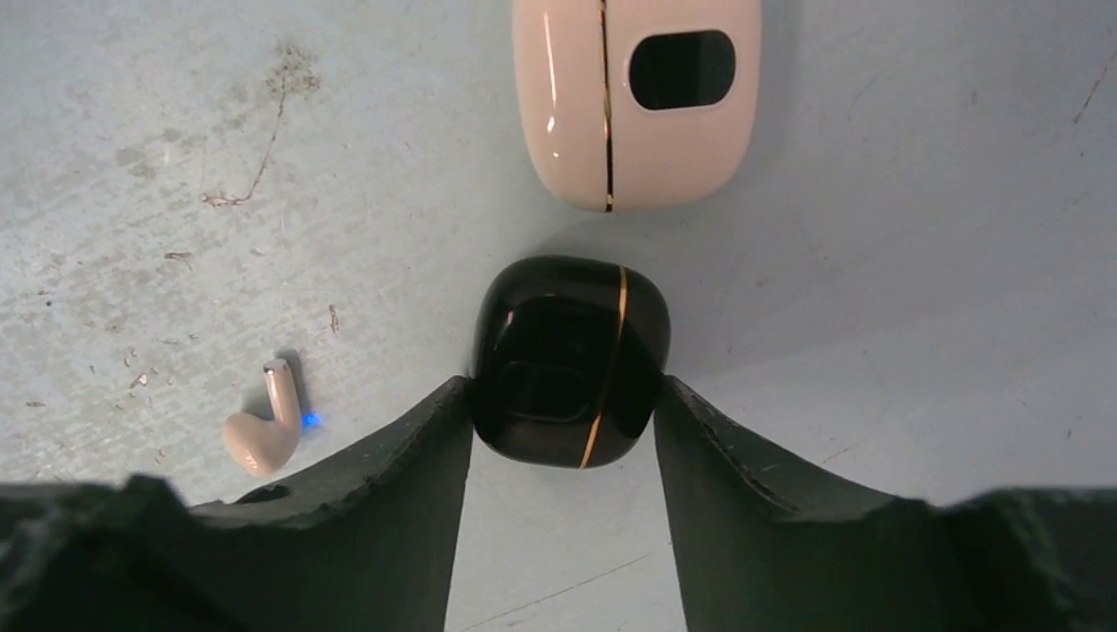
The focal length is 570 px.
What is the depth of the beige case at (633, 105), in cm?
10.4
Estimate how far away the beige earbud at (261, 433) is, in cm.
14.4
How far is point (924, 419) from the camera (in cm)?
16.6
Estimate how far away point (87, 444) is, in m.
0.153
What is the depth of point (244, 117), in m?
0.118
